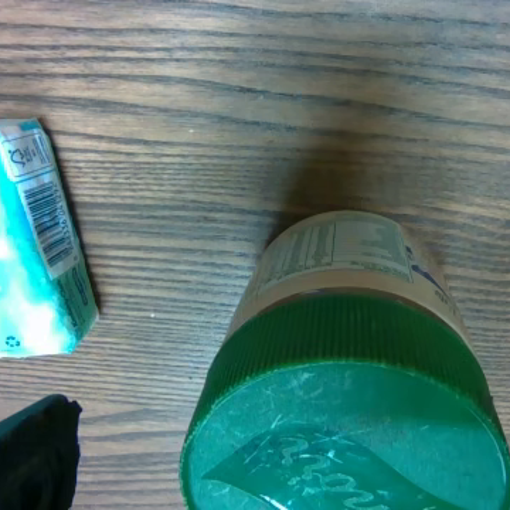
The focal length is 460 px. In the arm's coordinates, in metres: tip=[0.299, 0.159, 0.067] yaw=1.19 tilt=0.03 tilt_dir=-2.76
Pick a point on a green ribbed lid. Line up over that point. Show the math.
Green ribbed lid: at (344, 420)
Where the gripper would land: (319, 421)
Gap right in the image ≈ 0.005 m
Gap up in the image ≈ 0.012 m
Image right, in the arm's axes = (cos(yaw), sin(yaw)) = (cos(1.19), sin(1.19)) = (0.372, 0.928)
Image up, in the arm's axes = (-sin(yaw), cos(yaw)) = (-0.928, 0.372)
Move = gap right × image right + gap up × image up = 0.005 × (0.372, 0.928) + 0.012 × (-0.928, 0.372) = (-0.009, 0.009) m
New position = tip + move = (0.299, 0.159) + (-0.009, 0.009) = (0.290, 0.168) m
Length of the move = √((-0.009)² + 0.009²) = 0.013 m
Lined up before the move (within 0.02 m)? 0.013 < 0.02, so yes
